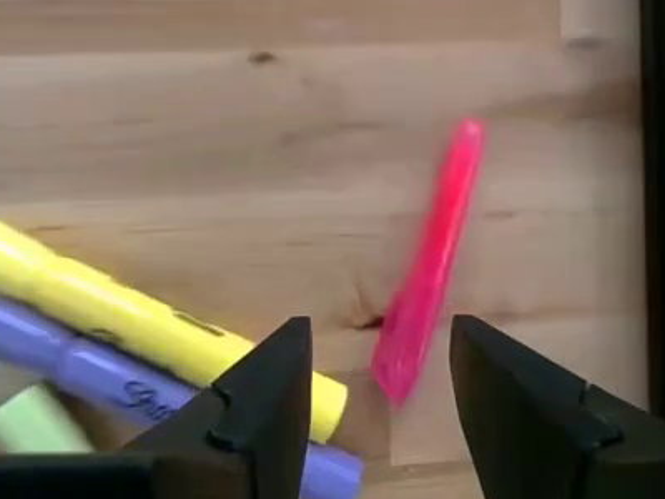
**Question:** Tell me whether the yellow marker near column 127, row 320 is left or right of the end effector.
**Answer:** To reach the yellow marker near column 127, row 320, the hand has to go left.

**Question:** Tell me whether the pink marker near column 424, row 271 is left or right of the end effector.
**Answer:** To reach the pink marker near column 424, row 271, the hand has to go right.

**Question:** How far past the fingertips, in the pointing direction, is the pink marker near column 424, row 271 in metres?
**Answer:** The remaining forward travel before the fingers are even with the pink marker near column 424, row 271 is 0.063 meters.

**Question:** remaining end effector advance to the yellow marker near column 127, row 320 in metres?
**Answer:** Along where the gripper points, the separation between its tips and the yellow marker near column 127, row 320 is 0.040 meters.

